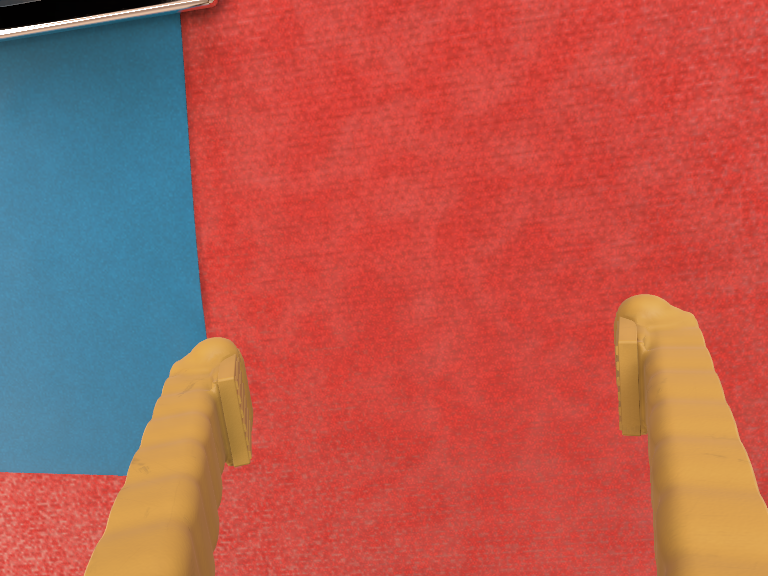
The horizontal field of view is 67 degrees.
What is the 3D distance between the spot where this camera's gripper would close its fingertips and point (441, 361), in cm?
30.7

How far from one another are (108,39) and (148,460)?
18.31 inches

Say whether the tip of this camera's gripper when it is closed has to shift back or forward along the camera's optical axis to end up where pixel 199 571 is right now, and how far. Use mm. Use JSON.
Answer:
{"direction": "back", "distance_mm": 107}

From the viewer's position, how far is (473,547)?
22.58 inches

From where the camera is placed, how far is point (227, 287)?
535 mm

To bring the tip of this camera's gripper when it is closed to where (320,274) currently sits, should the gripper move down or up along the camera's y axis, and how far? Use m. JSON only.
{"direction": "up", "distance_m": 0.043}

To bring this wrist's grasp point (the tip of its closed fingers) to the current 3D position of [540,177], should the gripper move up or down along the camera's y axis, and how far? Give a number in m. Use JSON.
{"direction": "up", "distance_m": 0.123}

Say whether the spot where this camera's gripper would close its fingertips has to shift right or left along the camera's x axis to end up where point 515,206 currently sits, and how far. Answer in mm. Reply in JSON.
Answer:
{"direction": "right", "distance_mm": 96}

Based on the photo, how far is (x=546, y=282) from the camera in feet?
1.675

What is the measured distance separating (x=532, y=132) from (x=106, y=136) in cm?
36.8

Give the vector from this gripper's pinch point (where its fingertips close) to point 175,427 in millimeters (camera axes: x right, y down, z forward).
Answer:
(-75, 9, -67)

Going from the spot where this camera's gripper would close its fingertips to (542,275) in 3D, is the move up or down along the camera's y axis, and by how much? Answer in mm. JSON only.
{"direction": "up", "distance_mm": 41}

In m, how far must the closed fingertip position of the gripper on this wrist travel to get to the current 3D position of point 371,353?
0.310

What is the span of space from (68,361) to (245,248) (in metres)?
0.212

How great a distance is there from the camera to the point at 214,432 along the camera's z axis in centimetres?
18.4

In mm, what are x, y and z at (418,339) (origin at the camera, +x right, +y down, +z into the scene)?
(31, 47, 531)

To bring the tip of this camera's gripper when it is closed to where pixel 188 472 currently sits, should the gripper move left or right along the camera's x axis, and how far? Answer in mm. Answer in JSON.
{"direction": "left", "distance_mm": 64}

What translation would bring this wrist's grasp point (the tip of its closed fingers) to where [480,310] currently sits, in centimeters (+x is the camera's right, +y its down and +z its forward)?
(6.9, -1.0, 29.0)

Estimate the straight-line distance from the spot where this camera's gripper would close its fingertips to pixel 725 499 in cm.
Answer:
13.6

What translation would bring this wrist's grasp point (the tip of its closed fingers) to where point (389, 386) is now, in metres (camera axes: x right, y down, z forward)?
(-0.012, 0.061, 0.313)
